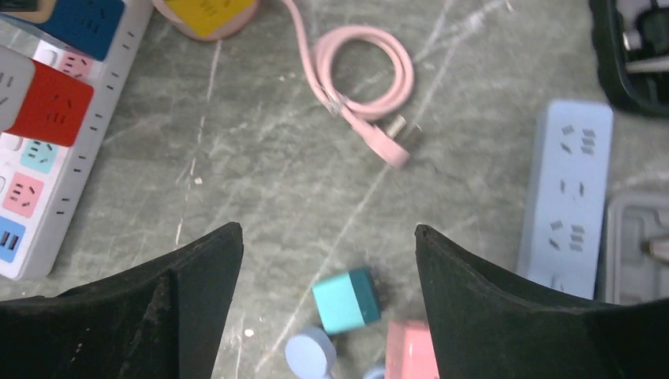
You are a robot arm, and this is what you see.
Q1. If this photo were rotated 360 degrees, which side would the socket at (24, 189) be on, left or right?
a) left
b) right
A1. a

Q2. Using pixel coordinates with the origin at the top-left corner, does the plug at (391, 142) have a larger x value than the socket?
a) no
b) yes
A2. b

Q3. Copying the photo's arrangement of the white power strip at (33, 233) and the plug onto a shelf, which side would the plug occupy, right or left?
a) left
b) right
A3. b

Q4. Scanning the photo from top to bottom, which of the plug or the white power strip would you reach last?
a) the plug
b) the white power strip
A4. b

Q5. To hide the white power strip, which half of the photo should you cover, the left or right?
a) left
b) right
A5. a

